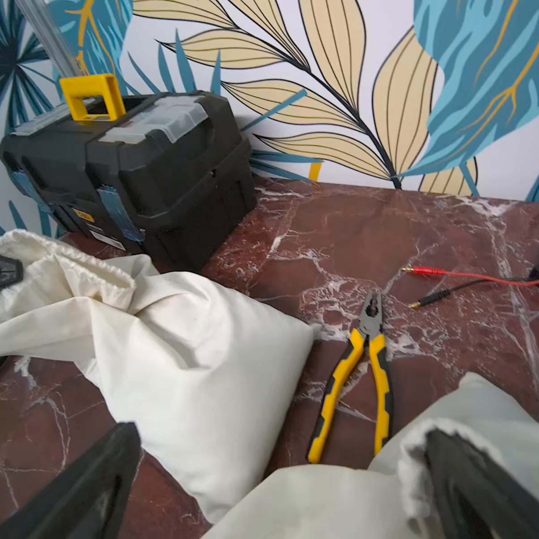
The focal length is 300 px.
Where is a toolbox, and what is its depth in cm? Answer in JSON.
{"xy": [144, 180], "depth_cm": 35.0}
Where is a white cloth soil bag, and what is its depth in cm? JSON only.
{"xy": [192, 356], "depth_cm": 25.0}
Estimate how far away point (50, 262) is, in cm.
24.3
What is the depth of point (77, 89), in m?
0.459
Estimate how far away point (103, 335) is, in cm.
24.1
